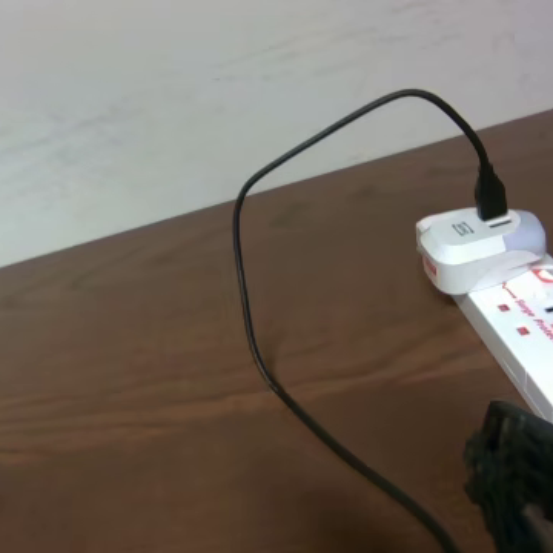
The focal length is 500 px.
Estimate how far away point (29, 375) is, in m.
0.437
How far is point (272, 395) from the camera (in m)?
0.326
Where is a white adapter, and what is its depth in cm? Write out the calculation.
Pixel: (476, 252)
Edges: (474, 209), (491, 285)
Size in pixels = sqrt((491 - 474)^2 + (285 - 209)^2) = 78 px
Physical size ≈ 5.1 cm
Depth = focal length * physical size / size in pixels = 500 * 5.1 / 78 = 32.7 cm
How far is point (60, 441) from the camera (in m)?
0.355
